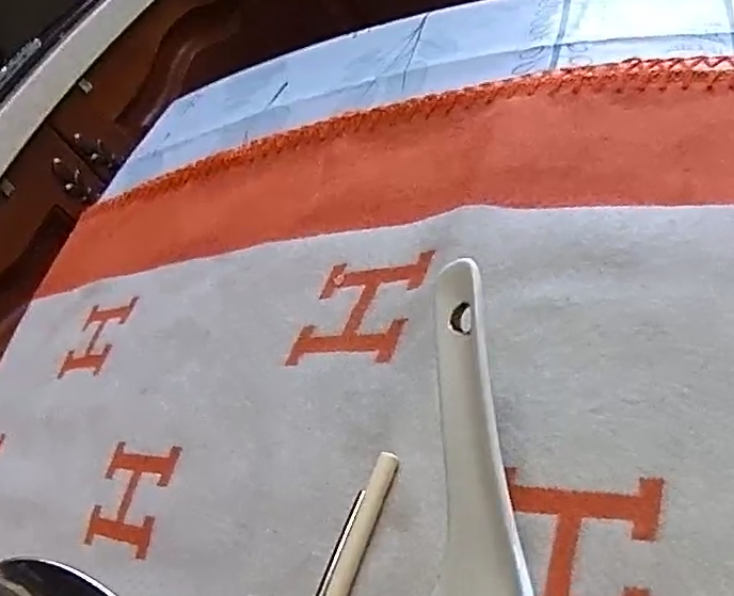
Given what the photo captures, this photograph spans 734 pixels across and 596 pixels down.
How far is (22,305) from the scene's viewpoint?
52.6cm

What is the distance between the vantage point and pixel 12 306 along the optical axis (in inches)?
20.27

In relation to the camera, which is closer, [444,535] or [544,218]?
[444,535]

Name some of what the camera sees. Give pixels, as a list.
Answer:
- white ceramic spoon [473,479]

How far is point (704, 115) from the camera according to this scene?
216 mm

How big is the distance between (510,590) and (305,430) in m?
0.107

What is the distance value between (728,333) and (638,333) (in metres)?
0.025

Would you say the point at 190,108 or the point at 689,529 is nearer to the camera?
the point at 689,529

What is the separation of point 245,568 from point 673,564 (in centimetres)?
12.7

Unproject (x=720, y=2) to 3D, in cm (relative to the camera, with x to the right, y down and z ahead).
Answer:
(16.1, -16.2, 27.3)

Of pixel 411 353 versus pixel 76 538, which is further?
pixel 76 538

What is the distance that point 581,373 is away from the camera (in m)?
0.172

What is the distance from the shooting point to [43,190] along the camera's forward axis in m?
0.545

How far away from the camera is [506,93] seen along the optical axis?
275 mm

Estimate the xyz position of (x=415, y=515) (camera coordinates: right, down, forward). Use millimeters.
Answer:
(12, 59, 170)

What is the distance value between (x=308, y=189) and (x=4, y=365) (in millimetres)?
248

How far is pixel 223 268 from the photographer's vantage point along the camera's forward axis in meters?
0.299

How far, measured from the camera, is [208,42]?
73.4 cm
